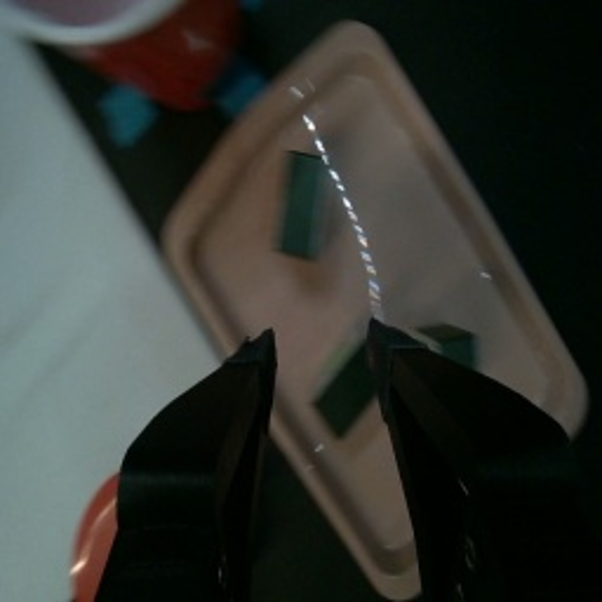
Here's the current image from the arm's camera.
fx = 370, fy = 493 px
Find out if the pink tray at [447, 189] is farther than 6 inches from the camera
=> yes
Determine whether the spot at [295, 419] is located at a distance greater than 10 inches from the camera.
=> no
